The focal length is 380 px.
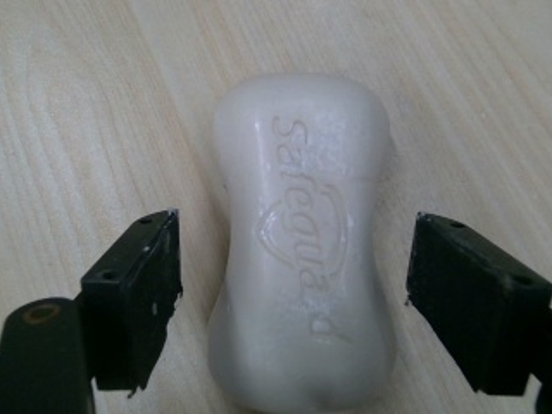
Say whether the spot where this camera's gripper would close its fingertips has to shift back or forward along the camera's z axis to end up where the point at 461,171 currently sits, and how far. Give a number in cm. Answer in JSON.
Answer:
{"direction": "forward", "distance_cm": 2.0}

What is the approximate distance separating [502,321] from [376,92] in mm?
90

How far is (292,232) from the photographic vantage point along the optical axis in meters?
0.10

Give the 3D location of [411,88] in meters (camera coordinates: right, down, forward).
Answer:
(0.048, -0.042, 0.136)

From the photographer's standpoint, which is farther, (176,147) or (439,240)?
(176,147)

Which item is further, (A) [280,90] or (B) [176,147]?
(B) [176,147]

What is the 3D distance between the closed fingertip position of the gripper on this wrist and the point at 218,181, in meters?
0.03

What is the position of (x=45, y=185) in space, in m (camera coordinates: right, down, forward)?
(-0.078, -0.007, 0.122)

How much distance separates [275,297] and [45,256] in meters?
0.08

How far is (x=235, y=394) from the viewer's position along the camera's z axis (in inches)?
3.90

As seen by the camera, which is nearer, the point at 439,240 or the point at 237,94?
the point at 439,240

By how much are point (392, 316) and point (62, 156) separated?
12.4 cm

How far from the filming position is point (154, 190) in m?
0.12

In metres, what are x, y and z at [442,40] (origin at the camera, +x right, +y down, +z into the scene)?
(0.060, -0.061, 0.139)

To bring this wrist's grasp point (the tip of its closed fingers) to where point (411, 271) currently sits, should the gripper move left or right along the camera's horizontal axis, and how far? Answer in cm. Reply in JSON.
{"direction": "right", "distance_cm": 3.1}

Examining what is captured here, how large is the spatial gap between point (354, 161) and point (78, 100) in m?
0.10

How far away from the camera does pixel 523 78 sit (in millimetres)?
139

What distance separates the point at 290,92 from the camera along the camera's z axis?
4.12 inches

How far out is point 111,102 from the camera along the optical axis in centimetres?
12.7

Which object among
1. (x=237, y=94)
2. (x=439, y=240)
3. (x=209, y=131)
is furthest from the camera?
(x=209, y=131)

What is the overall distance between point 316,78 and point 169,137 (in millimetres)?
53

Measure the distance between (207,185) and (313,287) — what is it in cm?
5.2

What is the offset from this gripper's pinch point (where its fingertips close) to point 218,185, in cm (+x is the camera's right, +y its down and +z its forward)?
(-2.3, -1.4, 1.3)

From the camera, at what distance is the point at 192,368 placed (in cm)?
11.8

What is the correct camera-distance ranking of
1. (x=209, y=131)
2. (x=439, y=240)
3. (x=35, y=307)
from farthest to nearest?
(x=209, y=131), (x=439, y=240), (x=35, y=307)

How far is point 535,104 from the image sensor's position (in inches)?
5.44

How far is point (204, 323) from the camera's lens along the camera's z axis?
120 mm
